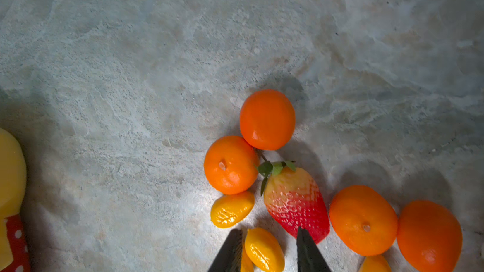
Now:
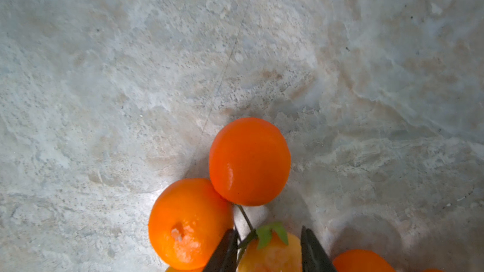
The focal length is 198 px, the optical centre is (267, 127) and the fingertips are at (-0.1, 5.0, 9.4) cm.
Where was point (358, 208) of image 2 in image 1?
[355, 156]
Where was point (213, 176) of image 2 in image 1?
[242, 129]
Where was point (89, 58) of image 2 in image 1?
[160, 64]
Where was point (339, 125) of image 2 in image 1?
[334, 92]
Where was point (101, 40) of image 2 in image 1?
[166, 50]
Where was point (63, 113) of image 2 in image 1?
[145, 101]
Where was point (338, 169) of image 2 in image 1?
[336, 126]
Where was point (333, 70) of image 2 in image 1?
[326, 51]
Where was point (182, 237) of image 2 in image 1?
[226, 168]
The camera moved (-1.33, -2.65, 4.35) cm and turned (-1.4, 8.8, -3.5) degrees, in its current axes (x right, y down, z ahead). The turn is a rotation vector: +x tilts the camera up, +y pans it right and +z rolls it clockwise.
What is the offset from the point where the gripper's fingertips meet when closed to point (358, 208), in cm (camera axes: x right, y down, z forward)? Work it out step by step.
Same point in image 1: (355, 156)
Lens distortion: small
With the camera's turn undone = (355, 156) rotated by (1.4, -8.8, 3.5) degrees = (319, 154)
Parallax in y = 154 - 208 = -54 px
Pixels from centre = 154 - 127 = 27 px
Depth = (focal length * move down - pixels from centre * move ahead) / parallax = (198 * (-2.65) - 27 * 4.35) / (-54) = (-524.7 - 117.45) / (-54) = -642.15 / (-54) = 11.9 cm
Right of the camera ~ 5.5 cm
Down from the camera ~ 4.6 cm
Offset = (right, down, depth) - fingertips = (5.5, 4.6, 11.9) - (-0.1, 5.0, 9.4) = (5.6, -0.4, 2.5) cm
Between the fingers? no
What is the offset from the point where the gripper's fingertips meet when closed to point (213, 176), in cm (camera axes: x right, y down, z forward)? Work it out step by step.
Same point in image 1: (242, 129)
Lens distortion: small
With the camera's turn undone = (242, 129) rotated by (1.4, -8.8, 3.5) degrees = (210, 122)
Parallax in y = 122 - 176 = -54 px
Pixels from centre = 122 - 127 = -5 px
Depth = (focal length * move down - pixels from centre * move ahead) / parallax = (198 * (-2.65) - (-5) * 4.35) / (-54) = (-524.7 - (-21.75)) / (-54) = -502.95 / (-54) = 9.3 cm
Right of the camera = (x - centre x) * depth / focal length = (213 - 267) * 9.3 / 198 = -2.5 cm
Down from the camera = (y - centre y) * depth / focal length = (176 - 127) * 9.3 / 198 = 2.3 cm
Offset = (right, down, depth) - fingertips = (-2.5, 2.3, 9.3) - (-0.1, 5.0, 9.4) = (-2.4, -2.7, -0.1) cm
Between the fingers? no
